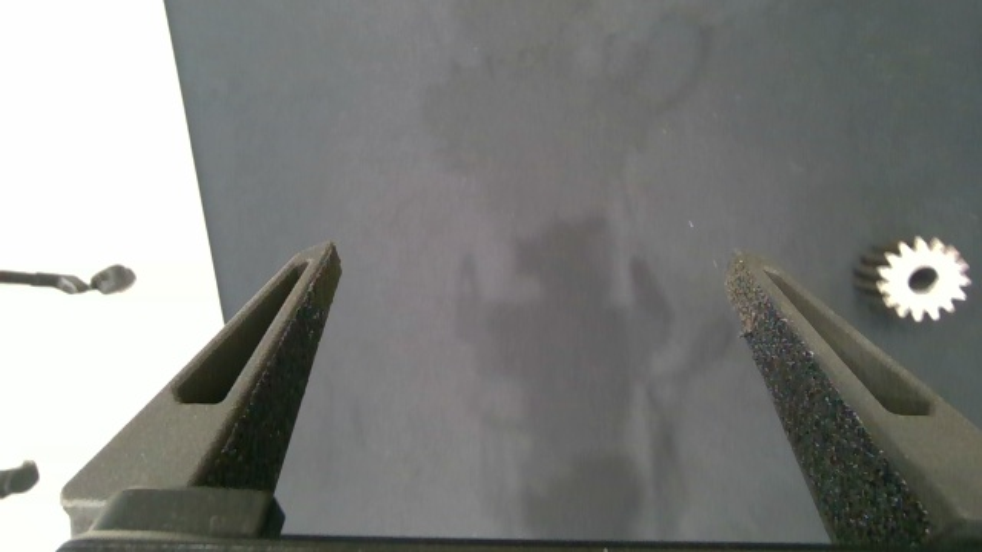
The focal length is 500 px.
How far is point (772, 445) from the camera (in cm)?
30.9
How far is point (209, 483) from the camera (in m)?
0.07
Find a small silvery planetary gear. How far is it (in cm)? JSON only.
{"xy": [915, 275], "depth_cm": 27.1}
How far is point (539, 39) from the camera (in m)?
0.30
